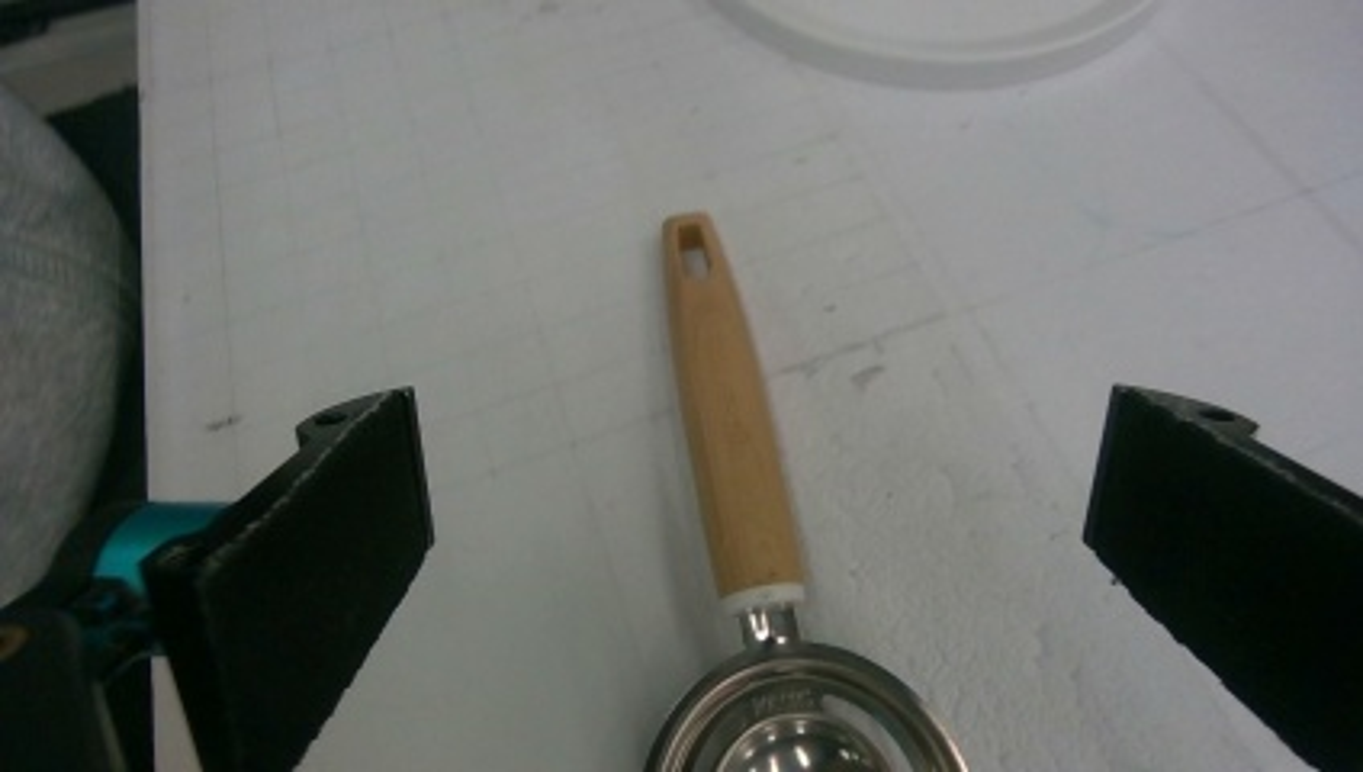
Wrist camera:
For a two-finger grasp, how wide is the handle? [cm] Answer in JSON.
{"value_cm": 2.1}
